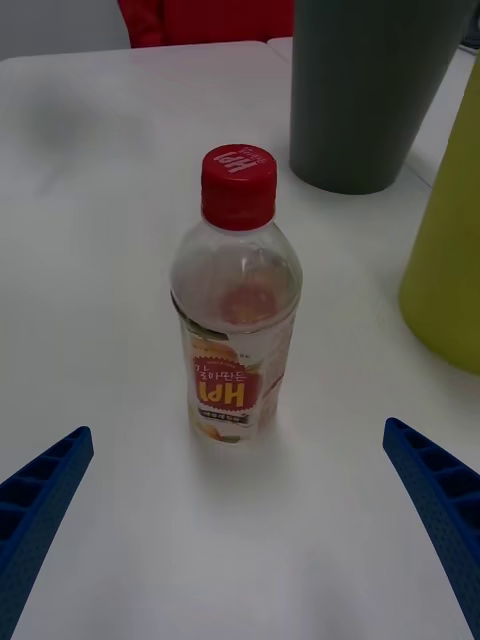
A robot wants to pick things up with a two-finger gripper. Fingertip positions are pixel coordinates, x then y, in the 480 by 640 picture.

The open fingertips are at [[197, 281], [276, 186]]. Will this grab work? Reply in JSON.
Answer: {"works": true}

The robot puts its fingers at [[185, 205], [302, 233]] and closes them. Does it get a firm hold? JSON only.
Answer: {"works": true}

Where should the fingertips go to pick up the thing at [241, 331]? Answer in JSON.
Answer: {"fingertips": [[171, 246], [304, 222]]}

